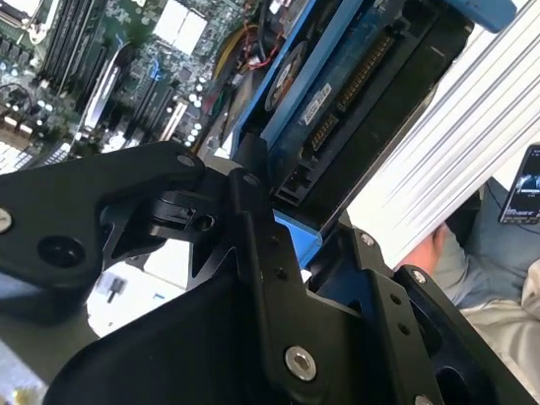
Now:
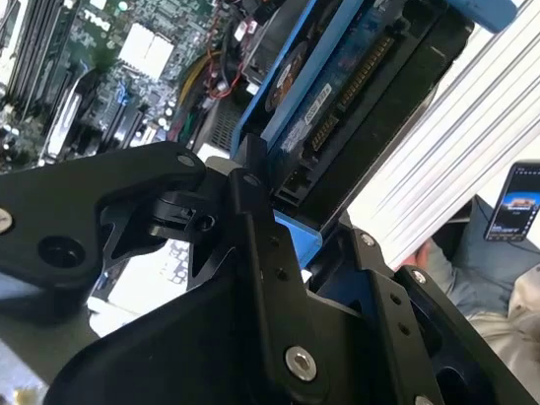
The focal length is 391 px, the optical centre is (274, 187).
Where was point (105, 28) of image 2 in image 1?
[141, 3]
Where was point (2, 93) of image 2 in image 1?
[37, 68]
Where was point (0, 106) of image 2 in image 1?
[36, 82]
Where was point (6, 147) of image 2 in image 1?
[39, 123]
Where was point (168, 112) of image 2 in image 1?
[199, 88]
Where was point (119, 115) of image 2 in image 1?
[151, 91]
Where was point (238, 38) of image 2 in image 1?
[274, 11]
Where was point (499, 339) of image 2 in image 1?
[512, 327]
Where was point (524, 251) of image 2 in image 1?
[538, 236]
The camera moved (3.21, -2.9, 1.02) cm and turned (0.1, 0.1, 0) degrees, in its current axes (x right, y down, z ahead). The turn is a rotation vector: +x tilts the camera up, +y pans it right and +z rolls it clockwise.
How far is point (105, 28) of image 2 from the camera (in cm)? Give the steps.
Same point in image 1: (141, 3)
Lens distortion: small
Corrected for the turn = (141, 3) rotated by (-0.1, -0.1, 0) degrees = (140, 4)
Parallax in x = 140 - 105 = 35 px
Pixels from centre = 140 - 274 = -134 px
Depth = (focal length * move right - pixels from centre * move ahead) / parallax = (391 * 3.21 - (-134) * 1.02) / 35 = (1255.11 - (-136.68)) / 35 = 1391.79 / 35 = 39.8 cm
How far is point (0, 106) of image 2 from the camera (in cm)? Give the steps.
Same point in image 1: (36, 82)
Lens distortion: small
Corrected for the turn = (36, 82) rotated by (-0.1, -0.1, 0) degrees = (35, 83)
Parallax in x = 35 - 0 = 35 px
Pixels from centre = 35 - 274 = -239 px
Depth = (focal length * move right - pixels from centre * move ahead) / parallax = (391 * 3.21 - (-239) * 1.02) / 35 = (1255.11 - (-243.78)) / 35 = 1498.89 / 35 = 42.8 cm
